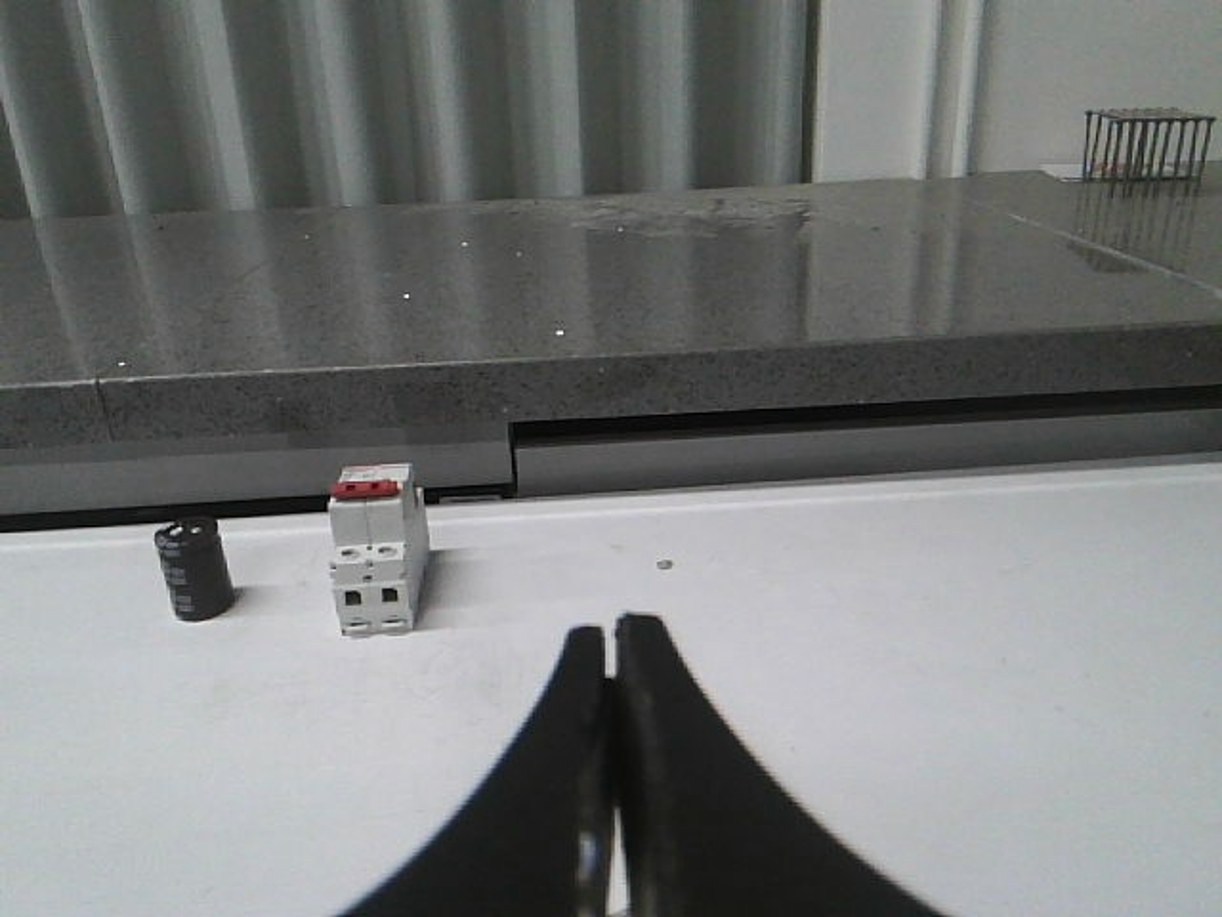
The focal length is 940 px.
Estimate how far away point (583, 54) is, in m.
0.994
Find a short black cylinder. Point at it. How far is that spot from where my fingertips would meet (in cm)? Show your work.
Where the fingertips would meet: pixel (629, 694), depth: about 11.7 cm
Short black cylinder: pixel (188, 543), depth: about 46.9 cm
Ahead = object depth - fingertip depth = 46.9 - 11.7 = 35.2 cm
Right of the fingertips: about -21.0 cm
Down from the fingertips: about 2.1 cm
Straight-line distance = sqrt(ahead^2 + right^2 + down^2) = sqrt(35.2^2 + (-21.0)^2 + 2.1^2) = 41.0 cm
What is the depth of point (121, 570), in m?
0.536
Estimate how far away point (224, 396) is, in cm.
54.2
